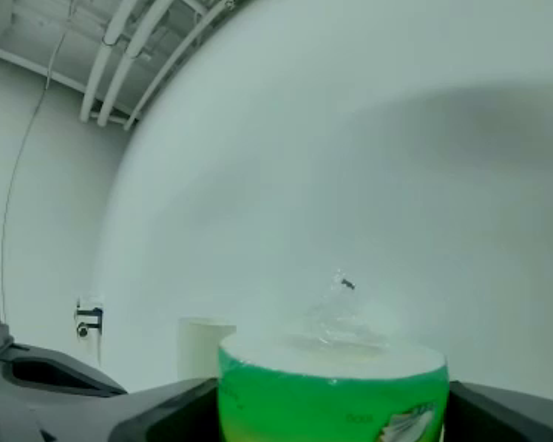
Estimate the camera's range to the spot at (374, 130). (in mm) About 166 mm
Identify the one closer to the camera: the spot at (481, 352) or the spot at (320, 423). The spot at (320, 423)
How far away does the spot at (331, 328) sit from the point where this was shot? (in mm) About 113 mm
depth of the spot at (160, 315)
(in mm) About 316 mm
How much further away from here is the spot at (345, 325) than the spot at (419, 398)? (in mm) About 73 mm
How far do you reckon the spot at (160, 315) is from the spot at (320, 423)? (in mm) About 349 mm
